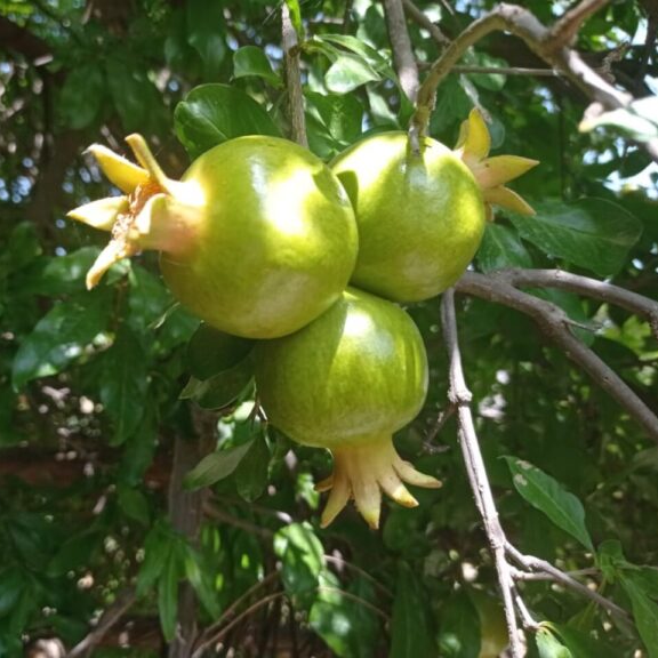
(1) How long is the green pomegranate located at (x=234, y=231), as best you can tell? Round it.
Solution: 7 centimeters.
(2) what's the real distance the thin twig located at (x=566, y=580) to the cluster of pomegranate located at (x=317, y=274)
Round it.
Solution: 13 centimeters.
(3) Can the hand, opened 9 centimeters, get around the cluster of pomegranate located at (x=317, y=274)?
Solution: No.
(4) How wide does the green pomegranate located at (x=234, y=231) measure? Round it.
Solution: 5 centimeters.
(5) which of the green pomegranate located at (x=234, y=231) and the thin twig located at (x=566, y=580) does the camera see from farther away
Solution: The thin twig.
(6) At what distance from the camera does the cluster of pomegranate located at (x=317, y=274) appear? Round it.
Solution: 29 centimeters.
